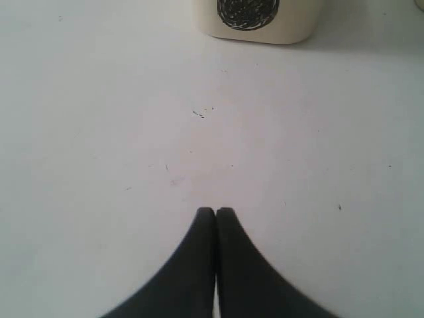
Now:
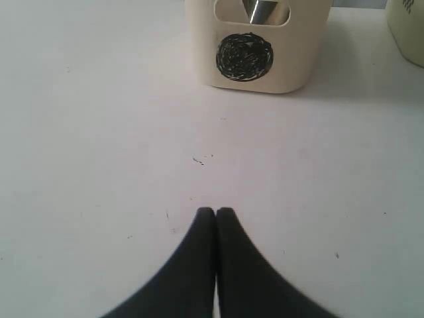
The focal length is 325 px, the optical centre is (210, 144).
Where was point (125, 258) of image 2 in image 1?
[124, 210]
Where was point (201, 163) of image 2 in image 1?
[201, 116]
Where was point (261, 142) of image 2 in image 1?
[263, 95]
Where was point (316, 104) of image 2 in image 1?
[322, 56]
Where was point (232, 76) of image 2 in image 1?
[235, 25]
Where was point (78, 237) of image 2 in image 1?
[75, 189]
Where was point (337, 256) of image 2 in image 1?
[339, 208]
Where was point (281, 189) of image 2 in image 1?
[284, 142]
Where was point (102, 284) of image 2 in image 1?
[101, 234]
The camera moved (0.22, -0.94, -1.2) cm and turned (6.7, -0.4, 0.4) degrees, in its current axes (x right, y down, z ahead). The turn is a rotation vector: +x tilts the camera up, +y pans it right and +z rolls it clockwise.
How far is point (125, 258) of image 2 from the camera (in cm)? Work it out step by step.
Match in image 1: (124, 210)
Lens distortion: small
With the camera's turn undone = (124, 210) rotated by (-6.7, 0.4, -0.4) degrees = (124, 251)
Disparity in y = 251 − 258 = -7 px, too small to triangulate
Depth ≈ 25.2 cm
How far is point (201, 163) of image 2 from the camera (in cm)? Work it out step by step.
Match in image 1: (201, 116)
Lens distortion: small
With the camera's turn undone = (201, 116) rotated by (-6.7, 0.4, -0.4) degrees = (203, 154)
Disparity in y = 154 − 163 = -9 px, too small to triangulate
Depth ≈ 33.0 cm
